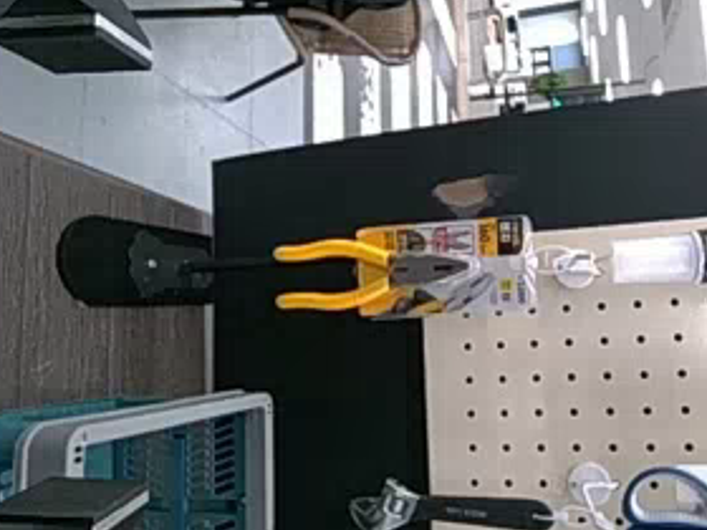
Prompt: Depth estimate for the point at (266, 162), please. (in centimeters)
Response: 64.8

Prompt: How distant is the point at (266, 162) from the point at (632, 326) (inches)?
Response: 17.0

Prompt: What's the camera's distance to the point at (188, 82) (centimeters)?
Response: 198.5

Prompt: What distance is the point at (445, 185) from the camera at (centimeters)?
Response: 55.6

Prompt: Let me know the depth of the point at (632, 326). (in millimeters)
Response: 428

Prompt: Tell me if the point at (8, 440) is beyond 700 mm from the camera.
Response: nope

